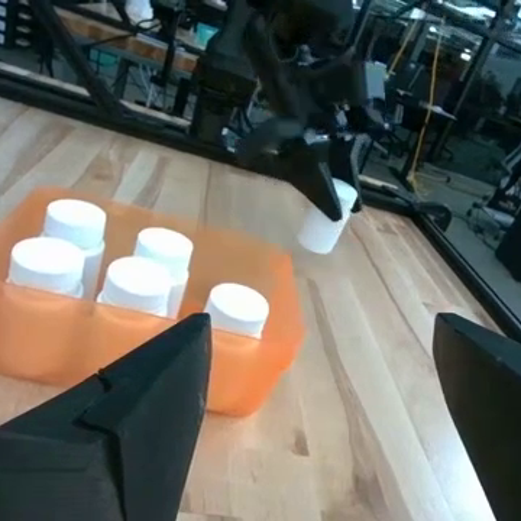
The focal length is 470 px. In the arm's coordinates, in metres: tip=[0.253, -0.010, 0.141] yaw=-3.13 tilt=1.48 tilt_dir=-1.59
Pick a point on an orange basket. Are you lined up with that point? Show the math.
Orange basket: pixel (49, 337)
Going straight down, the gripper lands: below the picture
Error right in the picture ≈ -0.105 m
Error up in the picture ≈ 0.111 m
Picture right, in the arm's axes = (cos(yaw), sin(yaw)) = (cos(-3.13), sin(-3.13)) = (-1.000, -0.012)
Picture up, in the arm's axes = (-sin(yaw), cos(yaw)) = (0.012, -1.000)
Move = error right * picture right + error up * picture up = -0.105 * (-1.000, -0.012) + 0.111 * (0.012, -1.000) = (0.106, -0.110) m
Target = tip + move = (0.253, -0.010) + (0.106, -0.110) = (0.359, -0.120) m
Length of the move = sqrt(0.106^2 + (-0.110)^2) = 0.153 m
Lined up (within 0.02 m)? 0.153 >= 0.02, so no
